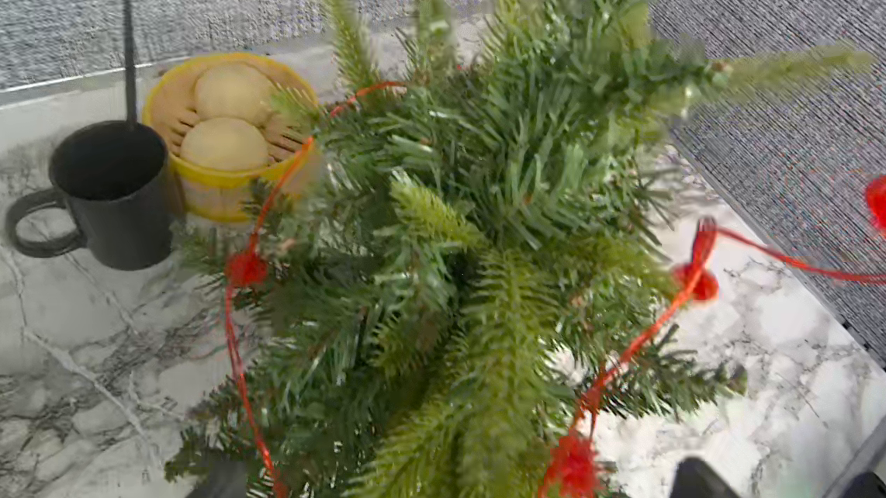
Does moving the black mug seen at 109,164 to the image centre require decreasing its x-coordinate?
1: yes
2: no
2: no

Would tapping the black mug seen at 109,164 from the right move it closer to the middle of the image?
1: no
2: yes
1: no

